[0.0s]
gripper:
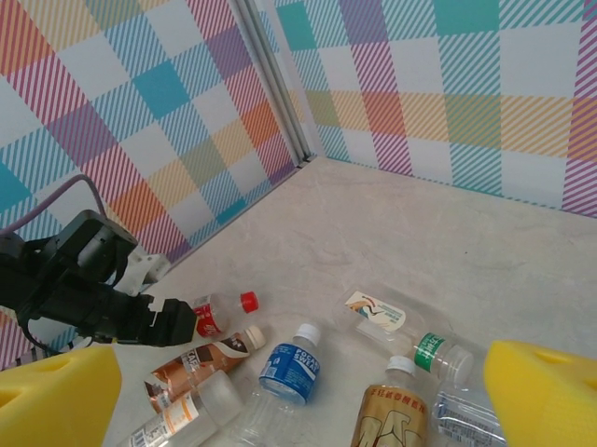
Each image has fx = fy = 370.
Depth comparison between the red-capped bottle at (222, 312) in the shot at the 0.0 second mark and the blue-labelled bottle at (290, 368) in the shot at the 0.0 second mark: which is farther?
red-capped bottle

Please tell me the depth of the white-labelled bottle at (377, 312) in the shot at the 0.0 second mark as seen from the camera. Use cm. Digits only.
43.5

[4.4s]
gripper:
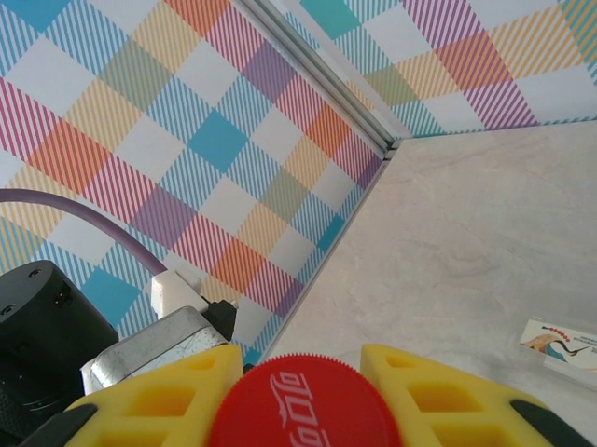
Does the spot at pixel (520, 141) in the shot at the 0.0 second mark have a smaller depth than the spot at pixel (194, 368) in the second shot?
no

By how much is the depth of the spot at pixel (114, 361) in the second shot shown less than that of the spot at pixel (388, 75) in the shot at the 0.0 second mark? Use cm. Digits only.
50.7

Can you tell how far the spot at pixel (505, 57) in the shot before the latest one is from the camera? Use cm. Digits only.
47.3

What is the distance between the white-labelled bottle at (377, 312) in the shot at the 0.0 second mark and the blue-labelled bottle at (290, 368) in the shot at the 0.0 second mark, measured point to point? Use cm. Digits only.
12.1

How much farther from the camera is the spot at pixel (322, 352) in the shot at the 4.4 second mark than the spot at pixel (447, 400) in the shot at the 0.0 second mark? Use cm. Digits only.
25.1

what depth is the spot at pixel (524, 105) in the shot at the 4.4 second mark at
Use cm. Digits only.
54.2

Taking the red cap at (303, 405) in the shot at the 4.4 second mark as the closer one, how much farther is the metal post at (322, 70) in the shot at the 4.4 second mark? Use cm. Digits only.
67.8

